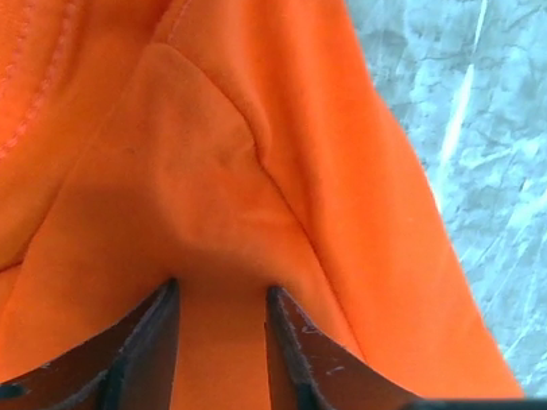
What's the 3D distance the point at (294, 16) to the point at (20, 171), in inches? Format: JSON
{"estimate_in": 3.1}
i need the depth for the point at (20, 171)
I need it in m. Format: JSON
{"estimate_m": 0.120}
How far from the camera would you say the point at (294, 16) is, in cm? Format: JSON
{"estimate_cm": 13.8}
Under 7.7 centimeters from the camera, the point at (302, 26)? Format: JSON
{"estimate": false}
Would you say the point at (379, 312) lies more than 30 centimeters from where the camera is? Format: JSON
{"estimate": false}
